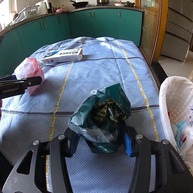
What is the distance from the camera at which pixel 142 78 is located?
0.182 meters

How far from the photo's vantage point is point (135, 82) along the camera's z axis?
0.576ft

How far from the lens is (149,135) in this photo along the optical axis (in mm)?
107

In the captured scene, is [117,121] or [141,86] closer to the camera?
[117,121]

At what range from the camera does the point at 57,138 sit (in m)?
0.072

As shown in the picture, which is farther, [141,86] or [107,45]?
[107,45]

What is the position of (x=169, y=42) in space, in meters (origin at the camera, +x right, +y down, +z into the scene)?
(1.282, -0.966, 1.004)

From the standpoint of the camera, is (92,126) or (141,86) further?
(141,86)

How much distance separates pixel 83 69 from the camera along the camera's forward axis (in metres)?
0.216

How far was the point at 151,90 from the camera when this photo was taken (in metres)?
0.158

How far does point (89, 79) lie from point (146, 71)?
14.2 cm

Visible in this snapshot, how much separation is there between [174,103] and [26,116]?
1.426 feet

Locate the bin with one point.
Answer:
[191,119]

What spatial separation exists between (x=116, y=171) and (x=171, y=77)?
0.245 meters

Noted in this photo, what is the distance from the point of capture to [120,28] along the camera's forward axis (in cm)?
121.6

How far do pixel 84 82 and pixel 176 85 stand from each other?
0.860 ft

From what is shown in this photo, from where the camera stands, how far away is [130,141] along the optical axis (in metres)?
0.068

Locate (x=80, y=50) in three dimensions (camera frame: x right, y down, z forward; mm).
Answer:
(-49, -136, 244)

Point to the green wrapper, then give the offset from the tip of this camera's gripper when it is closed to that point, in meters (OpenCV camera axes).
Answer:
(102, 113), offset (-0.002, -0.022, -0.049)
